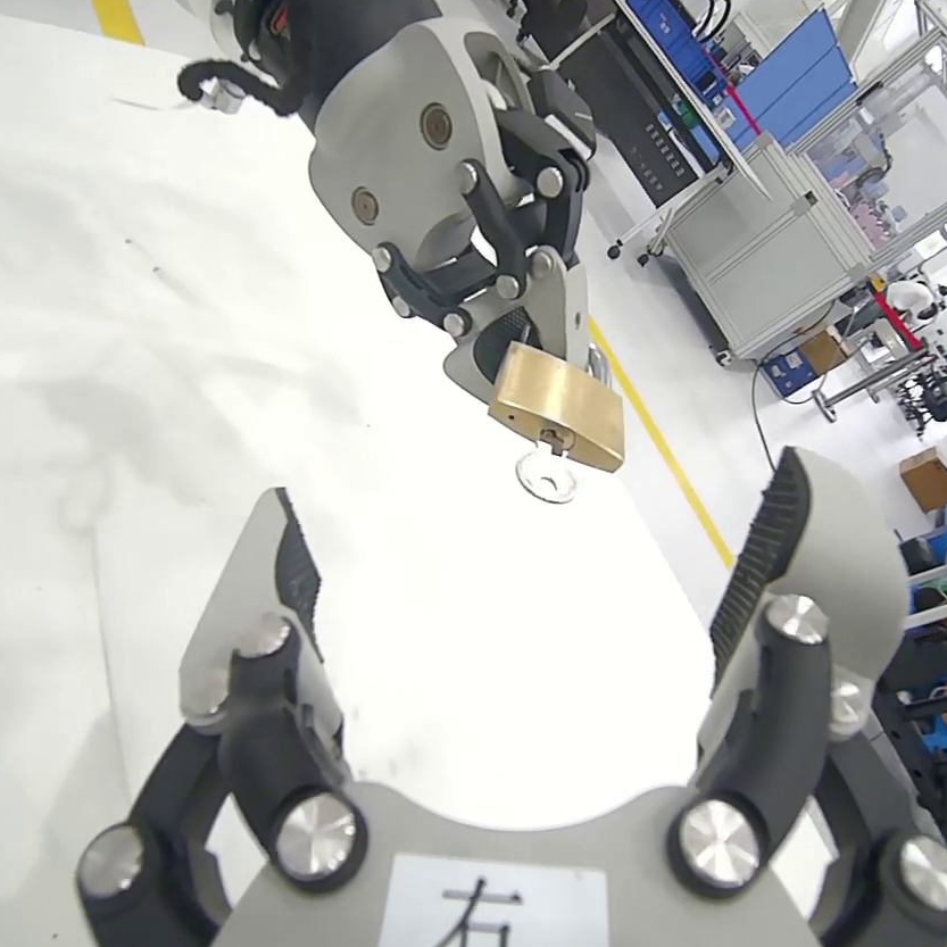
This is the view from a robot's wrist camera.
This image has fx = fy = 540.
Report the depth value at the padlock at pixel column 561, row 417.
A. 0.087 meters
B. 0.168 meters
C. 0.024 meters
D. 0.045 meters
B. 0.168 meters
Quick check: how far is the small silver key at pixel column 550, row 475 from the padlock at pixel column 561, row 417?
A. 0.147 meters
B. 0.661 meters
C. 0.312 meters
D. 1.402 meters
C. 0.312 meters
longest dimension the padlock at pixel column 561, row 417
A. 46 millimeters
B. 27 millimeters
A. 46 millimeters
